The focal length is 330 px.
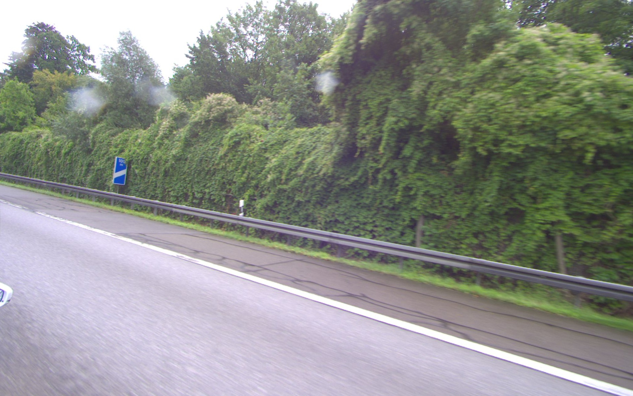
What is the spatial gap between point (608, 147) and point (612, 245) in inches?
92.2

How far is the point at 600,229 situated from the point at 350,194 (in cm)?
705

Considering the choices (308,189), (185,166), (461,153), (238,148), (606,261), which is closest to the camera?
(606,261)

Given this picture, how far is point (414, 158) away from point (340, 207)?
11.7ft

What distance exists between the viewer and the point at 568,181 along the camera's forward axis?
8.07 m

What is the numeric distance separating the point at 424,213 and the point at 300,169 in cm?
501

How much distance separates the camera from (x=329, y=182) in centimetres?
1198

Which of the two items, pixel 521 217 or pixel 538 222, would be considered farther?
pixel 521 217

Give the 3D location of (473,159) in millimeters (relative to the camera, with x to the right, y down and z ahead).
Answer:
(4277, -1244, 8921)

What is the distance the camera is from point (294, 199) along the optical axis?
13203 mm

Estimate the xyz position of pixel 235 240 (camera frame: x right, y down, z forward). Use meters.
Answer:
(-2.73, 1.09, 10.85)

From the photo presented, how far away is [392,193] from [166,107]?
14.3 meters

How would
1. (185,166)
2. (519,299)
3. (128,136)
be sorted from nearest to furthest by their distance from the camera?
(519,299) → (185,166) → (128,136)

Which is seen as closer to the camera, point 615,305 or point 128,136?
point 615,305

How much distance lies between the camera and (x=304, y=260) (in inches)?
357

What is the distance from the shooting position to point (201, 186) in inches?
638

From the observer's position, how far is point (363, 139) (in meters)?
11.6

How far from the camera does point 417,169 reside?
10.1 m

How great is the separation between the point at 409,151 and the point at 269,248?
515 cm

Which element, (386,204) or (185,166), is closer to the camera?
(386,204)

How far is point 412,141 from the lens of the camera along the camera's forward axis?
9665 mm

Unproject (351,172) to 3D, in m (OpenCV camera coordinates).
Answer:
(1.21, -1.20, 11.77)

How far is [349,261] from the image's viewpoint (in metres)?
9.63
